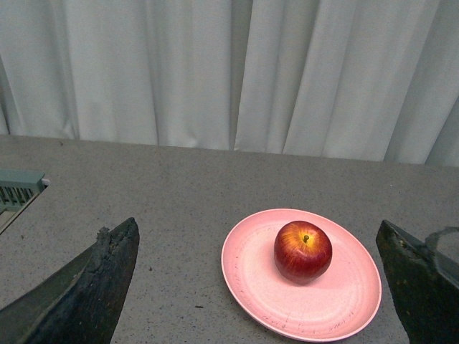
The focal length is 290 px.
Q1. Still short of the apple after the jaws advance 90 mm straight ahead?
Options: No | Yes
A1. Yes

Q2. Sideways adjustment for the apple?
Options: right by 88 mm | left by 88 mm
A2. right by 88 mm

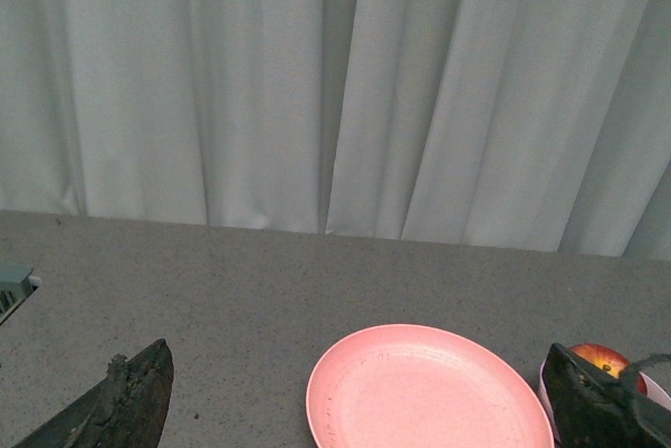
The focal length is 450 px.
Q3. Still short of the apple after the jaws advance 400 mm straight ahead?
Options: No | Yes
A3. No

Q4. Sideways adjustment for the apple?
Options: right by 270 mm | left by 270 mm
A4. right by 270 mm

